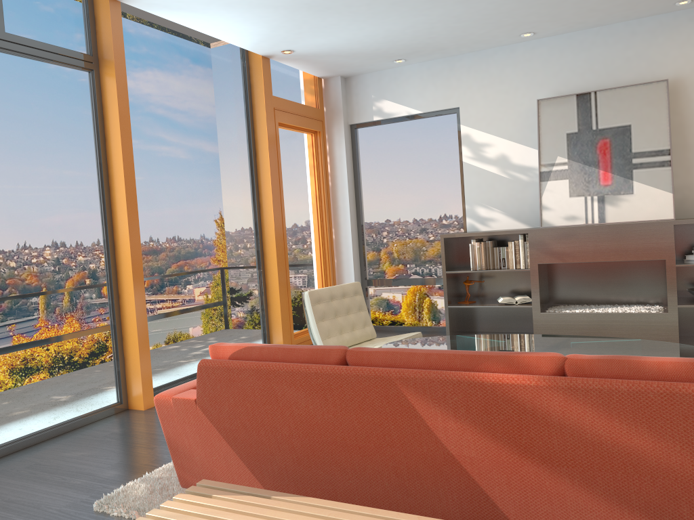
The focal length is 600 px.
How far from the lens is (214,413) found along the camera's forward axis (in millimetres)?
2451

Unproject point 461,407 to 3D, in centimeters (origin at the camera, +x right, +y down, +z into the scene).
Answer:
(37, 49, 194)

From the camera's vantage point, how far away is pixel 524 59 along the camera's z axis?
6.41 m

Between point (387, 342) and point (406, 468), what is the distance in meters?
2.51

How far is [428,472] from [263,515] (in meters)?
0.57

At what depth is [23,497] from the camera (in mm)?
3161

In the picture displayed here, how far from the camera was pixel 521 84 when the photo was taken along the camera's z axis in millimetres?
6449

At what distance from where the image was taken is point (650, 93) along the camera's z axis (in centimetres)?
576

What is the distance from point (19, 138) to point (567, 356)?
3.77 metres

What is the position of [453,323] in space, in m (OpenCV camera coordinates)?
(1.13, 0.73, 6.42)

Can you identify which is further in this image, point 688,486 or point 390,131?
point 390,131

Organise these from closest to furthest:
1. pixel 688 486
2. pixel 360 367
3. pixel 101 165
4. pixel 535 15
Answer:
pixel 688 486
pixel 360 367
pixel 101 165
pixel 535 15

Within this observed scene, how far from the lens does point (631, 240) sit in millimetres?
5447

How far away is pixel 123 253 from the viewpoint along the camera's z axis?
4.62 m

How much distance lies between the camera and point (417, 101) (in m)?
7.00

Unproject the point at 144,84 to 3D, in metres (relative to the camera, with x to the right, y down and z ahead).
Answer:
(-1.70, -1.43, 5.04)

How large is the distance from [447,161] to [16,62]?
14.7ft

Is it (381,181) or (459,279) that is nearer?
(459,279)

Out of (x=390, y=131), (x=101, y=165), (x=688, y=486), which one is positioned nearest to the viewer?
(x=688, y=486)

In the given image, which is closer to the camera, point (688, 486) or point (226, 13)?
point (688, 486)

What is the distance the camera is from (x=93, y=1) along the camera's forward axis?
15.0 ft

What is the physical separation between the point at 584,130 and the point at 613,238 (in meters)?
1.20

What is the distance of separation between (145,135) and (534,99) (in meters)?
3.98
